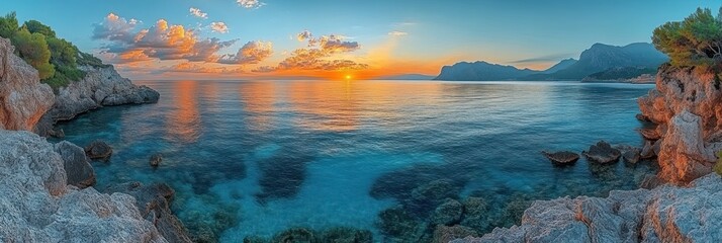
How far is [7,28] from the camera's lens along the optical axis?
67375 mm

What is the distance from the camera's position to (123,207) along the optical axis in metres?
15.9

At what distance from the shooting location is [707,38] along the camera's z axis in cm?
3966

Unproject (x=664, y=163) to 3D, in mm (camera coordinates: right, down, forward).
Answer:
(24936, 3444, 30812)

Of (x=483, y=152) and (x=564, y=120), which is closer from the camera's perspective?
(x=483, y=152)

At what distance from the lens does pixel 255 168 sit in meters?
42.8

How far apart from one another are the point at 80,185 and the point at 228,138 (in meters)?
28.3

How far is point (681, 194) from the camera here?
50.6ft

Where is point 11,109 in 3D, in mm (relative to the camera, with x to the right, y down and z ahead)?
(-24091, -802, 25891)

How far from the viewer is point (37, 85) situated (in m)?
29.8

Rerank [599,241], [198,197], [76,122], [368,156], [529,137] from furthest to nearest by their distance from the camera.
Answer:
[76,122], [529,137], [368,156], [198,197], [599,241]

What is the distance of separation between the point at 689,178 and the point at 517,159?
19732 mm

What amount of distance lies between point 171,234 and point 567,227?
868 inches

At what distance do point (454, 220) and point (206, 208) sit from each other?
20092 mm

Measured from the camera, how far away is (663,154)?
102 ft

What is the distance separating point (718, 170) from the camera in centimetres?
1914

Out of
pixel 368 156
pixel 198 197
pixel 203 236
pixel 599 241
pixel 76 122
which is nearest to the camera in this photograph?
pixel 599 241

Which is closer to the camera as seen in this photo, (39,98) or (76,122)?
(39,98)

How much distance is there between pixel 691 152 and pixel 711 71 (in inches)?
877

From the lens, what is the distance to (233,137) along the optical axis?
6091 centimetres

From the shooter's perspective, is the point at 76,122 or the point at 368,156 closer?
the point at 368,156

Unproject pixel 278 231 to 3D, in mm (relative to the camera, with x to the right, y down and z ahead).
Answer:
(-6070, 8081, 27656)

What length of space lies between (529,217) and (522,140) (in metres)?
40.9
